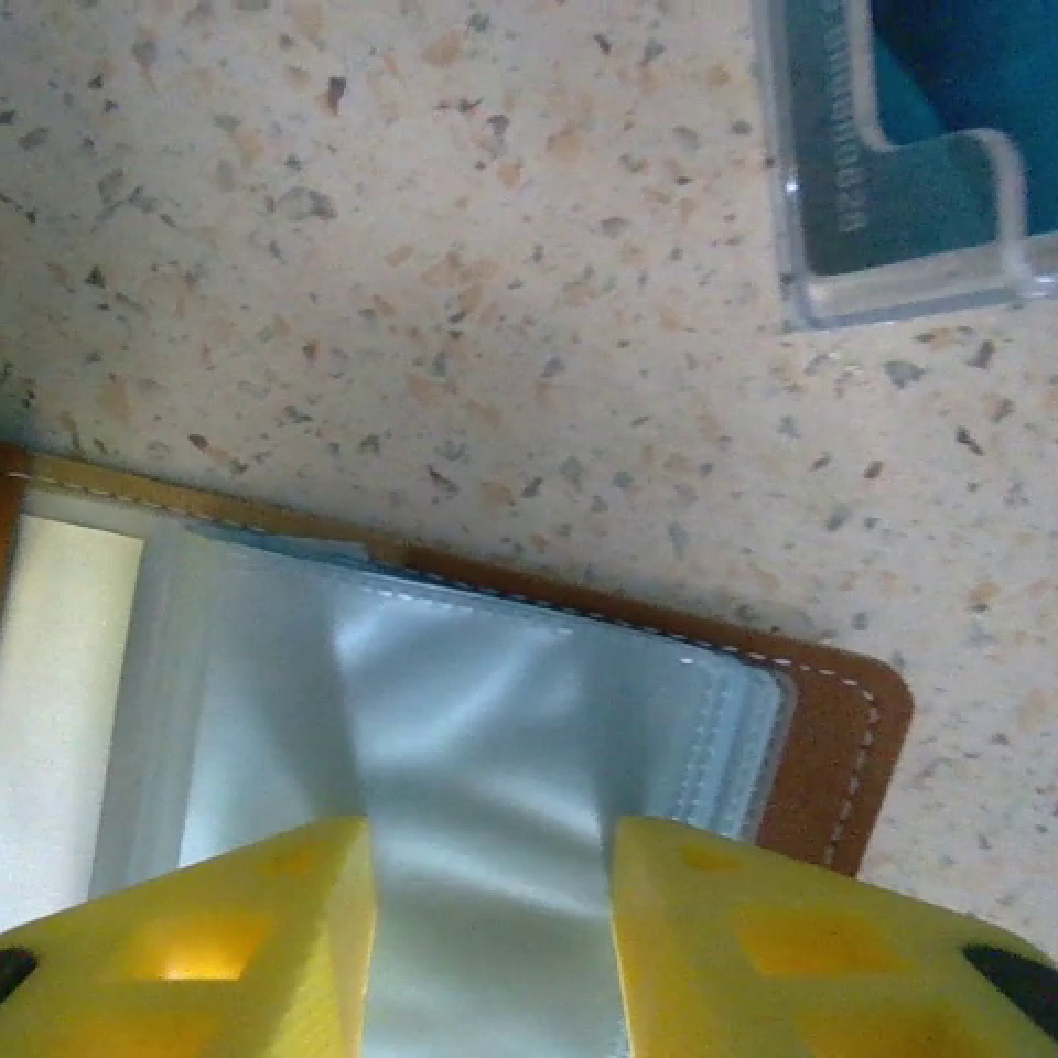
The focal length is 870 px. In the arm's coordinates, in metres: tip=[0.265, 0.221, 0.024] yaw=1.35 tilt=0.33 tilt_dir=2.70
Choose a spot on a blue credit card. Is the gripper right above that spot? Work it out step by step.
Blue credit card: pixel (1052, 89)
Spot straight below the gripper: (488, 837)
Error right in the image ≈ 0.047 m
Error up in the image ≈ 0.074 m
Image right, in the arm's axes = (cos(yaw), sin(yaw)) = (cos(1.35), sin(1.35)) = (0.219, 0.976)
Image up, in the arm's axes = (-sin(yaw), cos(yaw)) = (-0.976, 0.219)
Move = error right × image right + error up × image up = 0.047 × (0.219, 0.976) + 0.074 × (-0.976, 0.219) = (-0.062, 0.062) m
Goal = tip + move = (0.265, 0.221) + (-0.062, 0.062) = (0.203, 0.283) m
Length of the move = √((-0.062)² + 0.062²) = 0.088 m
Lined up (within 0.02 m)? 0.088 ≥ 0.02, so no
